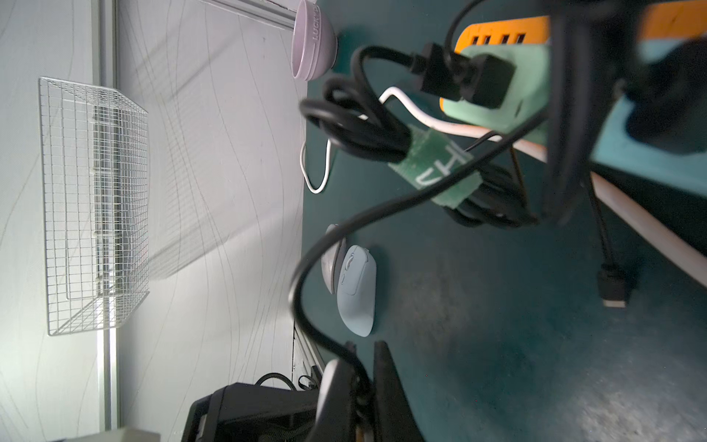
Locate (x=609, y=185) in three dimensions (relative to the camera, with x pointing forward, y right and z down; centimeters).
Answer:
(11.1, 11.2, -1.3)

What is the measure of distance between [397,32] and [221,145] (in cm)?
48.8

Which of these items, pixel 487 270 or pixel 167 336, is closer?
pixel 487 270

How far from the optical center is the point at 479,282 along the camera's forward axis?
0.597ft

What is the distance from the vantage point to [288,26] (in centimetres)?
62.6

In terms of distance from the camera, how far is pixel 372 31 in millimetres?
344

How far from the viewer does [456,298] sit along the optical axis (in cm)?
19.8

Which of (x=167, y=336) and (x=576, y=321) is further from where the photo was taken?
(x=167, y=336)

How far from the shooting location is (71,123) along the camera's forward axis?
46.6 cm

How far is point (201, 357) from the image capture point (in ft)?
2.03

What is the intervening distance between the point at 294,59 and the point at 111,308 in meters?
0.60

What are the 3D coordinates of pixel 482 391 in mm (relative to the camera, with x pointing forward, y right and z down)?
(176, 86, 116)

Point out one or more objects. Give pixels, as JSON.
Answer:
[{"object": "black cable", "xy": [297, 294]}]

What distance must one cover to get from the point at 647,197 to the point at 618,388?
8.3cm

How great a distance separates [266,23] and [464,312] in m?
0.73

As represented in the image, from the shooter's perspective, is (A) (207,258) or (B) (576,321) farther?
(A) (207,258)

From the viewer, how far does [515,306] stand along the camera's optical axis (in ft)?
0.52

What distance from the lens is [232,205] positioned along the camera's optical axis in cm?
61.9
